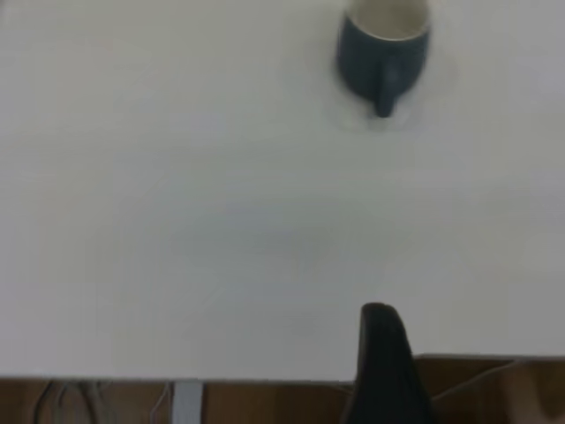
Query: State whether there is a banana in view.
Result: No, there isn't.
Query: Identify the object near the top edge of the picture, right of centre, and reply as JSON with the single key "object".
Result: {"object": "cup"}
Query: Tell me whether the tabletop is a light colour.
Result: Yes, it's whitish.
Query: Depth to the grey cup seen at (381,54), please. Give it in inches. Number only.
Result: 19.7
